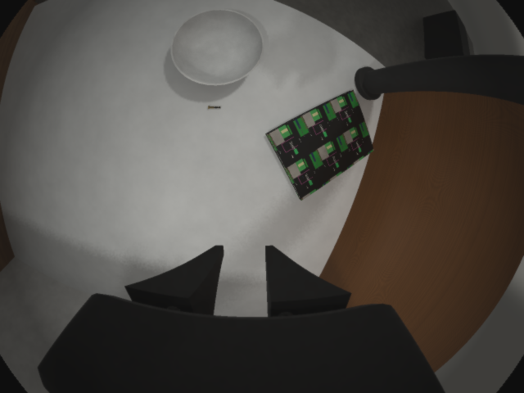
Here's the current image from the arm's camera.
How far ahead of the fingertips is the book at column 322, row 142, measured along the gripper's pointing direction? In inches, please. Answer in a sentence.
For the fingertips to be even with the book at column 322, row 142, the arm must advance 12.0 in.
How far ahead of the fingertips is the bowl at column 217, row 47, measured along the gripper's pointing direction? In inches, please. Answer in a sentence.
For the fingertips to be even with the bowl at column 217, row 47, the arm must advance 9.9 in.
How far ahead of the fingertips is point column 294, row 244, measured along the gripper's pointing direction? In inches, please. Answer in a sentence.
For the fingertips to be even with point column 294, row 244, the arm must advance 12.5 in.
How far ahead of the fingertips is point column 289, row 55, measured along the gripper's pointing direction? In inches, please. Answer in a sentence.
For the fingertips to be even with point column 289, row 55, the arm must advance 11.5 in.
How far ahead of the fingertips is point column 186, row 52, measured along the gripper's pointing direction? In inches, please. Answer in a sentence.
For the fingertips to be even with point column 186, row 52, the arm must advance 8.9 in.
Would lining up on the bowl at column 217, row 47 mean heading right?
no
